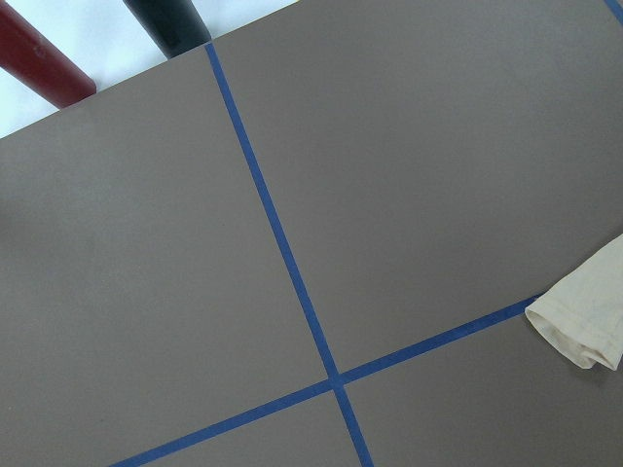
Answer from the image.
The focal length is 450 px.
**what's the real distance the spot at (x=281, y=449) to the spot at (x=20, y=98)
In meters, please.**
0.593

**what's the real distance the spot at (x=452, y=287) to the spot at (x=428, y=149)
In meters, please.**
0.139

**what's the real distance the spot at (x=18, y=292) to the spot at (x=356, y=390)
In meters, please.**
0.372

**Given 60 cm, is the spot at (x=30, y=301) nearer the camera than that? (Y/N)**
Y

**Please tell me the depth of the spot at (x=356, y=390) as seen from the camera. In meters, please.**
0.409

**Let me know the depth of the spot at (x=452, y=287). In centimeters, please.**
41.6

